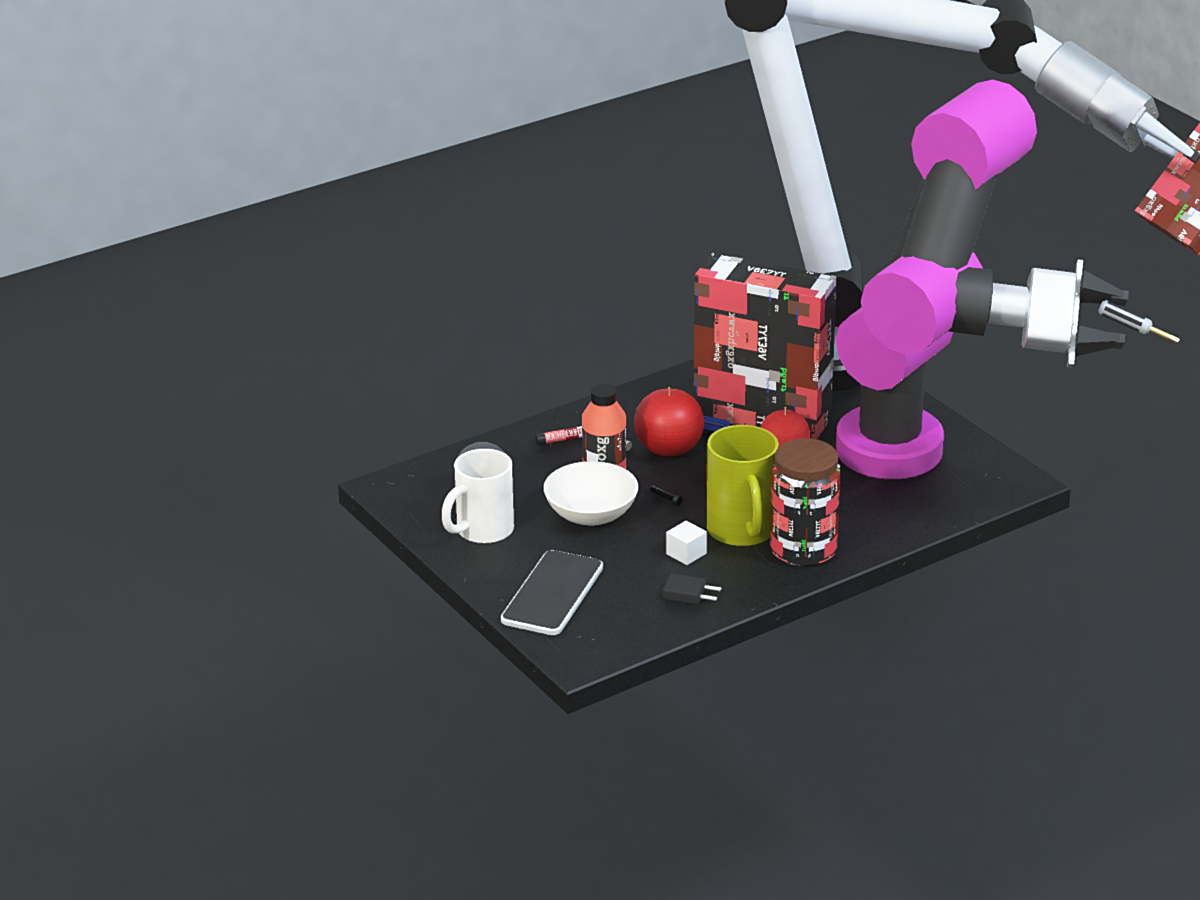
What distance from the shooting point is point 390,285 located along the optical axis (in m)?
5.283

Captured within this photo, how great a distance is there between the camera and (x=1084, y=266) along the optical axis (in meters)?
5.315

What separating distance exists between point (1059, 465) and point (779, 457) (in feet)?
5.320

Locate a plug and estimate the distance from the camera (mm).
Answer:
(686, 589), 3205 mm

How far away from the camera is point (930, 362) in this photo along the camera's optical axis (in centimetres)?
502.7

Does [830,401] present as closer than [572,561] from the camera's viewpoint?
No

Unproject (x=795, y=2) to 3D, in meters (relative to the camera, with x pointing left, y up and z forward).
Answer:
(-0.228, 0.522, 3.353)

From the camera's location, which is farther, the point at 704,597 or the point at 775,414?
the point at 775,414

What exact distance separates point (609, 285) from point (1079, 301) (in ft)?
7.054

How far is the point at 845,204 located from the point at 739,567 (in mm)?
2371

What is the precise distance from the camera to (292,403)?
4.933 meters

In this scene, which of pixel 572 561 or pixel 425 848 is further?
pixel 425 848

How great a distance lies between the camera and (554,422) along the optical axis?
3.534 metres

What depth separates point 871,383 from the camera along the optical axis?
3.364 m

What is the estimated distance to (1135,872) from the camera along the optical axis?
3880 mm

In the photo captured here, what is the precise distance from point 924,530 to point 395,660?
1214 mm

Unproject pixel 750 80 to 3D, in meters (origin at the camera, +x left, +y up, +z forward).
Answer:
(-0.315, 0.773, 6.013)

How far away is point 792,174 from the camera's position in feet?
11.329

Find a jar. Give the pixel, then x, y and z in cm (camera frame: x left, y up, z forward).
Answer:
(805, 502), at (-23.0, -5.9, 321.2)
